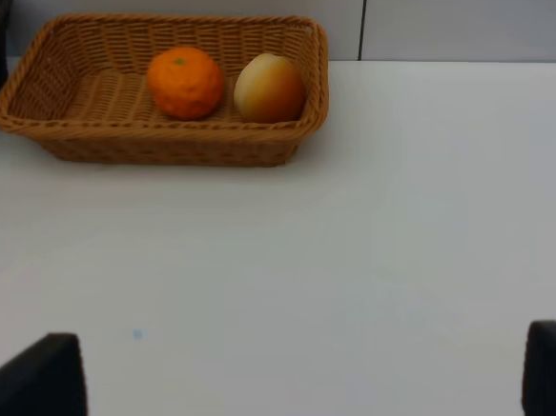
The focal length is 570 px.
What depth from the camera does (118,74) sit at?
0.656 metres

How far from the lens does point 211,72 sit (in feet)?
1.874

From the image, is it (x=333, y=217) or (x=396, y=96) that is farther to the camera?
(x=396, y=96)

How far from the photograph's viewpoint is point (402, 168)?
0.556 meters

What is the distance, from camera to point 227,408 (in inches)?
15.37

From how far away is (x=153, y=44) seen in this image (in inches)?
25.27

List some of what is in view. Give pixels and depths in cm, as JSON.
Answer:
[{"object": "tan basket", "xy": [161, 135], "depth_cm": 49.5}, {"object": "red-yellow fruit", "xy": [269, 89], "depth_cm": 52.6}, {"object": "tangerine", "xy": [185, 83], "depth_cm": 55.8}]

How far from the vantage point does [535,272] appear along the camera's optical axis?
0.466m

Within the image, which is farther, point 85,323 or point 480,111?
point 480,111

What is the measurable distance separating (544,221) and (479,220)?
0.182 feet

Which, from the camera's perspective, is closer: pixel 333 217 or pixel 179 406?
pixel 179 406

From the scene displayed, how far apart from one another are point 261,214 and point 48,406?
41.4 cm

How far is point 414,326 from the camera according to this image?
17.02 inches

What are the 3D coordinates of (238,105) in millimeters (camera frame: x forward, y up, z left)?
(544, 97, 37)

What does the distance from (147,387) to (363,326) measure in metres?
0.162

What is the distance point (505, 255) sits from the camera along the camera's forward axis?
47.8 cm

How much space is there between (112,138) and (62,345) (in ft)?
1.345

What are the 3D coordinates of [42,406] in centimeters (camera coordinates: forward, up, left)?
(10.2, -3.5, 4.1)
